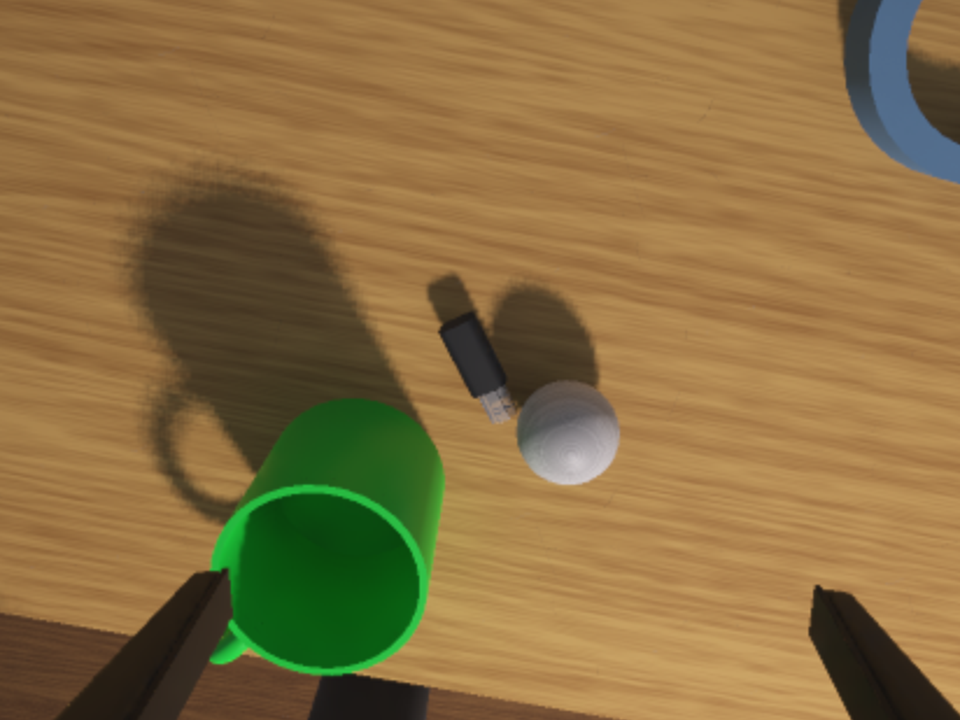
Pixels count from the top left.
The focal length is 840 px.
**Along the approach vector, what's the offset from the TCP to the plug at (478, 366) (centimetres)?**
21.8 cm.

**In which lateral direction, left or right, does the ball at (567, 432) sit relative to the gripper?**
Right.

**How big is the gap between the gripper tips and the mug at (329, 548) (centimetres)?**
27.9 cm.

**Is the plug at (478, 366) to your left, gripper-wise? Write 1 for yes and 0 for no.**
1

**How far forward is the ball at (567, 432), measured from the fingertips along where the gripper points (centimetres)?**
19.3 cm.

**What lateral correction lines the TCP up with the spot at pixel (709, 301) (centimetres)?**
Right 7.9 cm.

